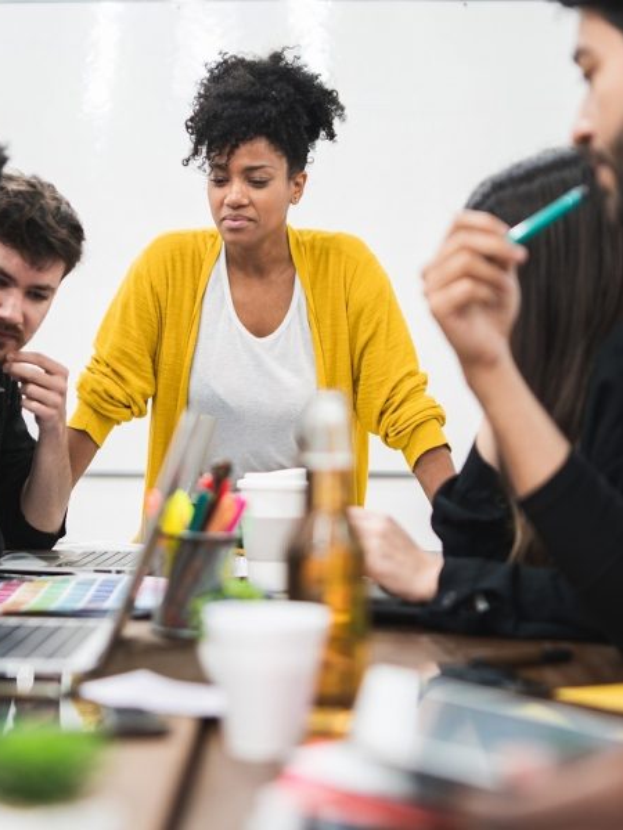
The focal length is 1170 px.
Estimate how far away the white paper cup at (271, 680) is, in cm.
78.3
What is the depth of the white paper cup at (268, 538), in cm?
143.9
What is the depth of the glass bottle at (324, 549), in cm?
95.1
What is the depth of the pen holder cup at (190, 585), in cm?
124.8
